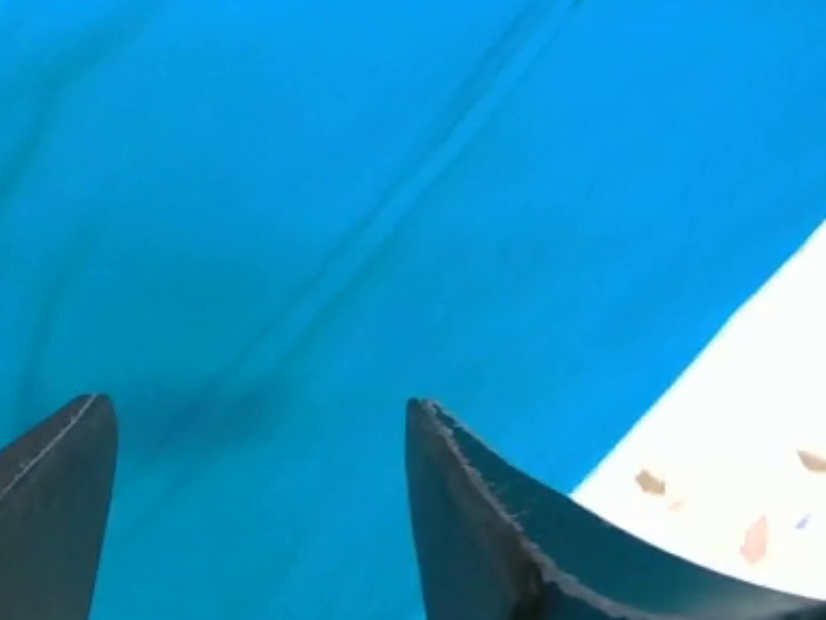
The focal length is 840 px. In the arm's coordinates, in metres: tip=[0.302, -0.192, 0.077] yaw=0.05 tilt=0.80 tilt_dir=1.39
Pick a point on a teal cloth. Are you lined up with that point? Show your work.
Teal cloth: at (445, 78)
Going straight down, the gripper lands at: (206, 354)
Offset right in the picture ≈ 0.065 m
Offset up in the picture ≈ 0.073 m
Picture right, in the arm's axes = (cos(yaw), sin(yaw)) = (cos(0.05), sin(0.05)) = (0.999, 0.050)
Picture up, in the arm's axes = (-sin(yaw), cos(yaw)) = (-0.050, 0.999)
Move = offset right × picture right + offset up × picture up = 0.065 × (0.999, 0.050) + 0.073 × (-0.050, 0.999) = (0.061, 0.076) m
Goal = tip + move = (0.302, -0.192) + (0.061, 0.076) = (0.363, -0.116) m
Distance to move = √(0.061² + 0.076²) = 0.097 m
Lined up (within 0.02 m)? 0.097 ≥ 0.02, so no
